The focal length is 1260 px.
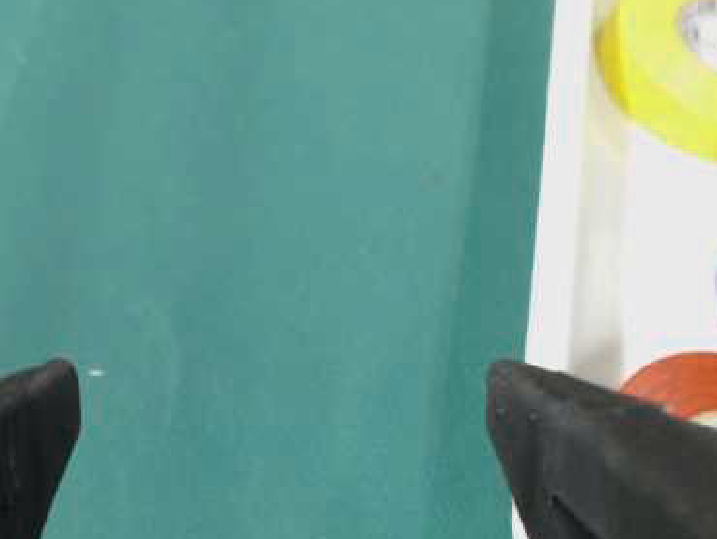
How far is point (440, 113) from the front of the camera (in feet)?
1.332

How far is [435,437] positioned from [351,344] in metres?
0.035

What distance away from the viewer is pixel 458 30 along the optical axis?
0.427 metres

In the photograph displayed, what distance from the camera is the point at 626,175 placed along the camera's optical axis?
1.333ft

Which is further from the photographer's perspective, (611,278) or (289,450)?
(611,278)

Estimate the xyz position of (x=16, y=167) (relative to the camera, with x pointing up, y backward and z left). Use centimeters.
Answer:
(2.9, -36.0, 9.8)

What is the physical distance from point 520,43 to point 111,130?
0.468 ft

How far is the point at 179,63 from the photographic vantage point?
0.394m

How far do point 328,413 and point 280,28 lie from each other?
136 mm

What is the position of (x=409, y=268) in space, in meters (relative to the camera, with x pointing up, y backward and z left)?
(0.000, -0.373, -0.015)

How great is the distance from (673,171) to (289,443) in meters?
0.161

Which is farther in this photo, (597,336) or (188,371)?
(597,336)

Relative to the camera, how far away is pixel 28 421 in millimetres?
134

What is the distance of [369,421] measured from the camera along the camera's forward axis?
0.344 metres

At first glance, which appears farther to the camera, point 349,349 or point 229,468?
point 349,349

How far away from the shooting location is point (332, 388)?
1.138ft

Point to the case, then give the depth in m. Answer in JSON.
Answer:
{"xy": [570, 216], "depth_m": 0.342}

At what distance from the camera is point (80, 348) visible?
0.336 meters
